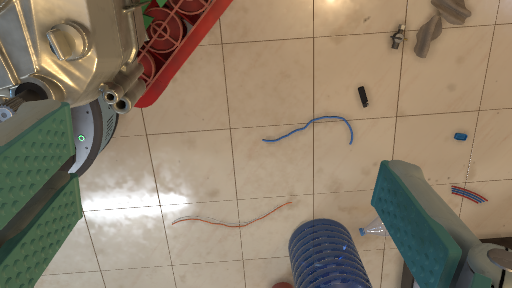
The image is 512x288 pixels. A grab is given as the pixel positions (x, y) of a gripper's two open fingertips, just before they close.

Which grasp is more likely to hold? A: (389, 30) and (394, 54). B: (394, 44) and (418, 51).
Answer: A

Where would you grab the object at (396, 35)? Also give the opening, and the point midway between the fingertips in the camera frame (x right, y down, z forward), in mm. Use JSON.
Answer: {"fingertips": [[386, 40], [407, 33]], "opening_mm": 70, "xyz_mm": [461, -352, 1281]}

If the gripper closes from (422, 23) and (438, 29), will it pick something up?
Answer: Yes

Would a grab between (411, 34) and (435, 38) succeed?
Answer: Yes

